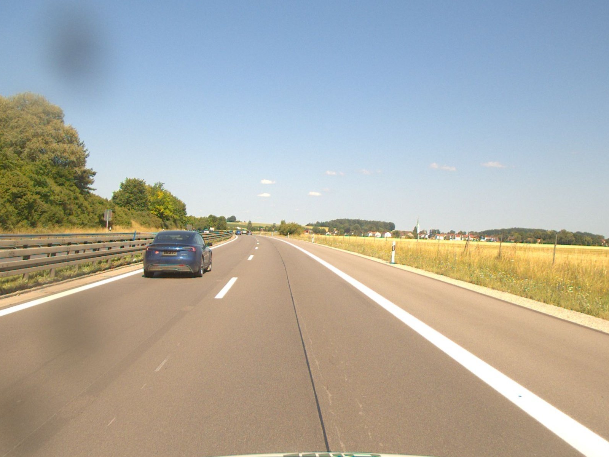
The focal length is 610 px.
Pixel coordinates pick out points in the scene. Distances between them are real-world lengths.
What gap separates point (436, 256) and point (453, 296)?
17.7 m

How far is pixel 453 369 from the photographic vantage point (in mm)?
6887

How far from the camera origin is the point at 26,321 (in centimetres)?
1005

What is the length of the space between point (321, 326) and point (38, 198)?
64.8 metres

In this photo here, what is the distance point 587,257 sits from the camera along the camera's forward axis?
58.9ft

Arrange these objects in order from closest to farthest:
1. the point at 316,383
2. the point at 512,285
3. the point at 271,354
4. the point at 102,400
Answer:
the point at 102,400 < the point at 316,383 < the point at 271,354 < the point at 512,285

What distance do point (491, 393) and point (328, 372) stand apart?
5.54 ft

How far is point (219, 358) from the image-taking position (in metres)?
7.38

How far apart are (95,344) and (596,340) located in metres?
6.99

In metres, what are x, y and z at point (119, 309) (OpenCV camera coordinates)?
(-3.54, 1.47, 11.71)

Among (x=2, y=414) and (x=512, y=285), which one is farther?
(x=512, y=285)

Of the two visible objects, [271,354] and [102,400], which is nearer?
[102,400]

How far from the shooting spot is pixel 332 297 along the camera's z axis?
14.1 meters

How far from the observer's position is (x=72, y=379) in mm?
6238

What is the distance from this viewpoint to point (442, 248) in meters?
34.7

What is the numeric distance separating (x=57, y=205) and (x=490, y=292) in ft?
220

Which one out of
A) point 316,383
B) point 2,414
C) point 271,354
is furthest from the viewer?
point 271,354

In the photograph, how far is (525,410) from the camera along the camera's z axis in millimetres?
5379

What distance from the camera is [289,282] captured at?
59.4 ft

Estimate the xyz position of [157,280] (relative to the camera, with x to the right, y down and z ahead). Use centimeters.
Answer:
(-445, 149, 1850)

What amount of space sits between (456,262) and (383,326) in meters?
18.1

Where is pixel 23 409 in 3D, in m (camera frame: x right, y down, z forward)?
(-2.37, 1.45, 5.16)

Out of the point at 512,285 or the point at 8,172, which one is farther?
the point at 8,172
